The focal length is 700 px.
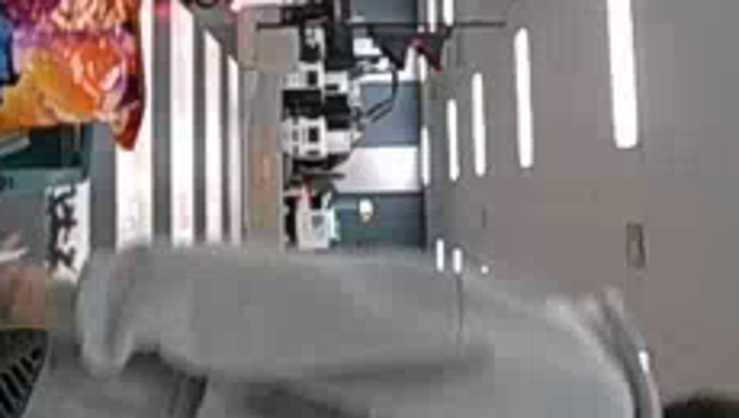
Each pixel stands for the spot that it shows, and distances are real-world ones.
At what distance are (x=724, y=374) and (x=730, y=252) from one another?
56.1 centimetres

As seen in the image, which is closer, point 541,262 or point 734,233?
point 734,233

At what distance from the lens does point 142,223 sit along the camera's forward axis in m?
3.46

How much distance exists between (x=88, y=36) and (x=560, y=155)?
5456 millimetres

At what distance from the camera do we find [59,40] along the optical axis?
15.89 inches

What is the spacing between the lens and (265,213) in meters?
7.28

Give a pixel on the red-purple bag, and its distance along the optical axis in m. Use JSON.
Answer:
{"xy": [4, 56], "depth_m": 0.394}

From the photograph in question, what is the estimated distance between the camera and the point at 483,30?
7.99 meters

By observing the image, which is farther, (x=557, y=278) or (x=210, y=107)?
(x=557, y=278)

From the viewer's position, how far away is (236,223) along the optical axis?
20.478 ft

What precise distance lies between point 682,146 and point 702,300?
0.75m

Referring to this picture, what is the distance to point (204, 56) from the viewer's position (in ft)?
15.99

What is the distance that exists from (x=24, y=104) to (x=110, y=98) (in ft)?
0.17

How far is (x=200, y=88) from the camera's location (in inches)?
188.56

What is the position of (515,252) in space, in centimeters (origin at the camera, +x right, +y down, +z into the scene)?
(143.2, 41.5, 717.7)

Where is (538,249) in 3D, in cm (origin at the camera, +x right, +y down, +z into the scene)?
(146.2, 33.8, 635.6)

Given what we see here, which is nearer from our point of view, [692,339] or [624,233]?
[692,339]

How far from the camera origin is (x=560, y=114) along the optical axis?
5.56 meters
